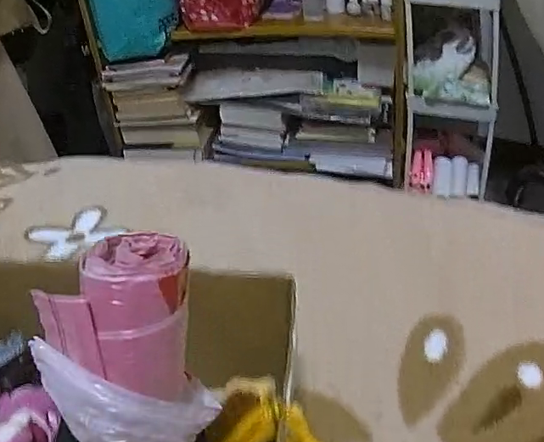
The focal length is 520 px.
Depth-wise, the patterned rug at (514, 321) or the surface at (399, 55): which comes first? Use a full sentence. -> When the patterned rug at (514, 321) and the surface at (399, 55) are compared by distance to the camera, the closer is the patterned rug at (514, 321).
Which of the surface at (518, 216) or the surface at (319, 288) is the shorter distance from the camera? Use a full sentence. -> Of the surface at (518, 216) and the surface at (319, 288), the shallower in depth is the surface at (319, 288).
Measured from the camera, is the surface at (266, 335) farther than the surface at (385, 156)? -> no
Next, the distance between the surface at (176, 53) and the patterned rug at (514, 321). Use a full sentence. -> The distance separating the surface at (176, 53) and the patterned rug at (514, 321) is roughly 38.3 inches.
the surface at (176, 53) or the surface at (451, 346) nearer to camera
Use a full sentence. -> Between the surface at (176, 53) and the surface at (451, 346), the one that comes first in depth is the surface at (451, 346).
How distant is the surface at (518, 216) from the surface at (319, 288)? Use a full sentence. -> distance from the surface at (319, 288) to the surface at (518, 216) is roughly 9.7 inches
